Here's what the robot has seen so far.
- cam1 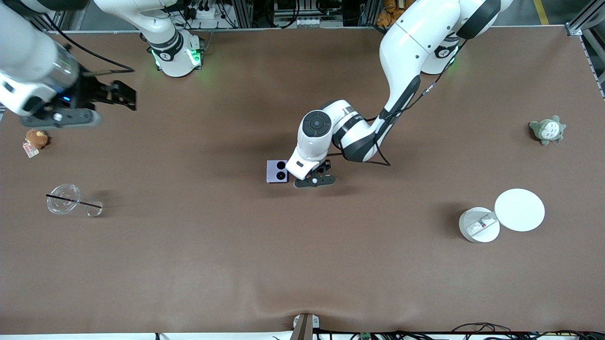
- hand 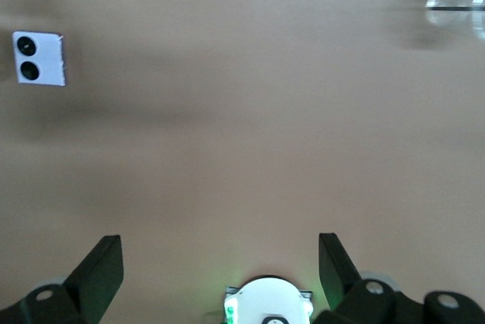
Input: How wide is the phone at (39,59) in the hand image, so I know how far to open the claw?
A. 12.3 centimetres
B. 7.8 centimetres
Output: B. 7.8 centimetres
